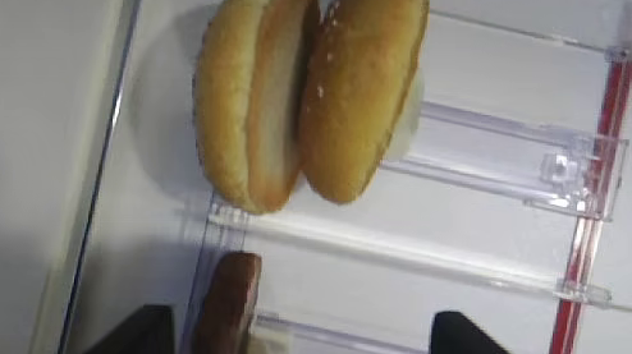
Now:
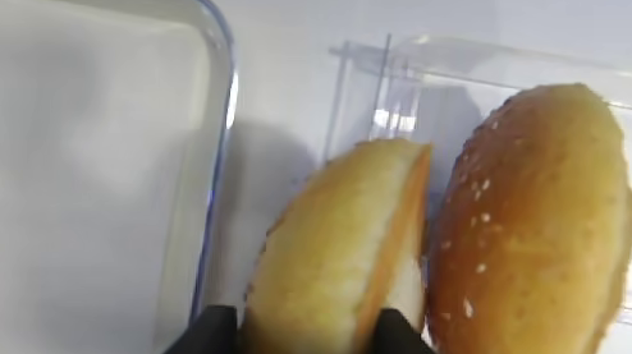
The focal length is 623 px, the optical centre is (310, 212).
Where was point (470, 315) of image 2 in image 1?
[321, 95]
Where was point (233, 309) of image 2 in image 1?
on the gripper
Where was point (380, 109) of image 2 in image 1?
hidden
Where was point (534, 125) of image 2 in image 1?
out of view
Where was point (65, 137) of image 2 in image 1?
[1, 19]
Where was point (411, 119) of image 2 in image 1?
hidden
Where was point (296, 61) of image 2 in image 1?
out of view
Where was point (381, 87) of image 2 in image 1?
out of view
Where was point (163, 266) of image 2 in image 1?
[82, 133]
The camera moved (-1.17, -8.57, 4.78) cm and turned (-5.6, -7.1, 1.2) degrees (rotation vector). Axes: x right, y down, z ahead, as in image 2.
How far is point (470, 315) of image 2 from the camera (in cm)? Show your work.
In image 1: (321, 95)
Lens distortion: small
With the camera's turn undone = (321, 95) rotated by (5.6, 7.1, -1.2) degrees = (397, 28)
Disparity in y = 28 - 315 = -287 px
Pixels from centre = 28 - 212 = -184 px
Depth = (focal length × move down - pixels from centre × move ahead) / disparity = (623 × (-8.57) - (-184) × 4.78) / (-287) = (-5339.11 - (-879.52)) / (-287) = -4459.59 / (-287) = 15.5 cm
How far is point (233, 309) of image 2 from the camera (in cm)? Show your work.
In image 1: it moves with the camera, so can't triangulate
Estimated depth ≈ 12.0 cm
